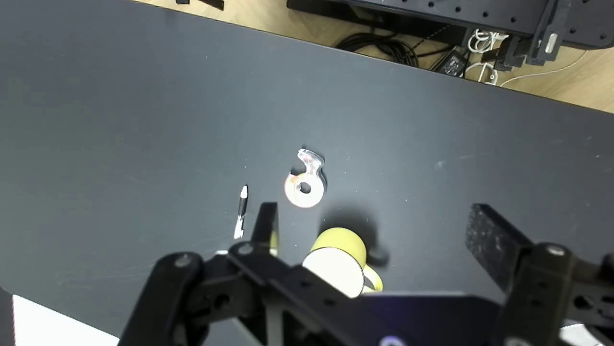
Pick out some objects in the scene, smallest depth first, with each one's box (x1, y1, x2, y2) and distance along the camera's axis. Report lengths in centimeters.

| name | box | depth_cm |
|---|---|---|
| yellow mug | [302, 228, 383, 298] | 49.4 |
| black and white pen | [234, 185, 248, 239] | 62.5 |

